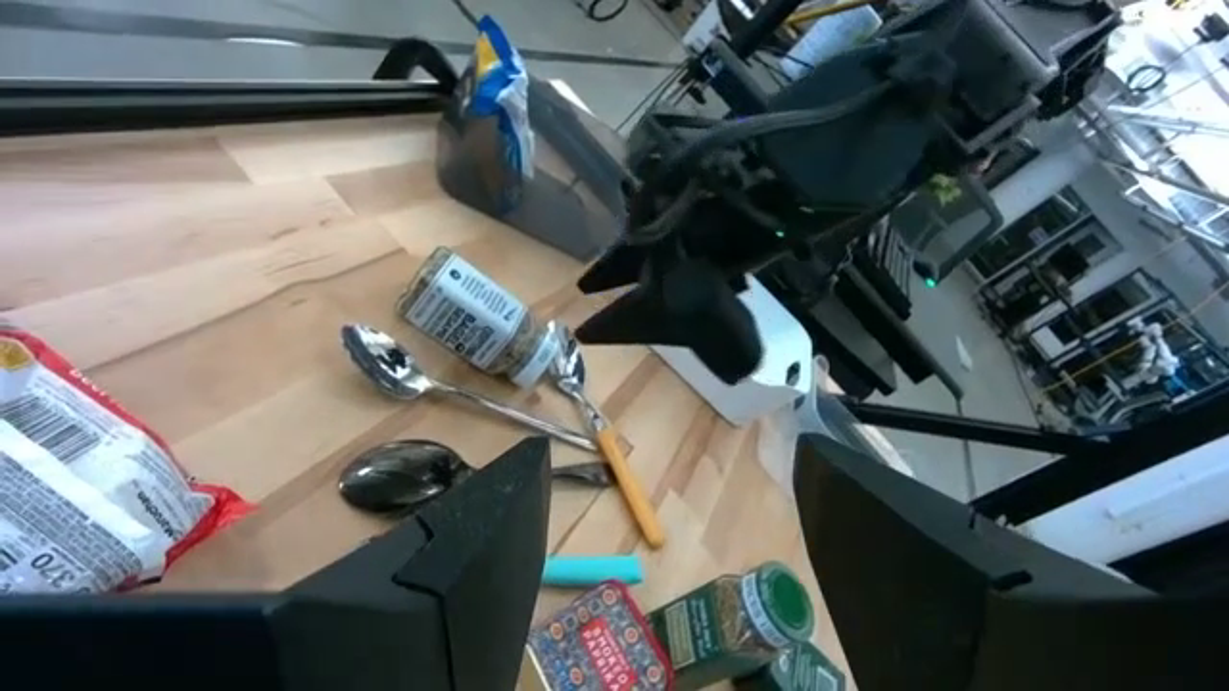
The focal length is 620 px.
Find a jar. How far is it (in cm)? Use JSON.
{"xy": [457, 306], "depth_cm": 40.9}
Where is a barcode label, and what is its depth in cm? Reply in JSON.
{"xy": [41, 421], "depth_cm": 22.6}
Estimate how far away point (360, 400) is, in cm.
36.2
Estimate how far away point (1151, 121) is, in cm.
394.1
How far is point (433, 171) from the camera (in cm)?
54.4
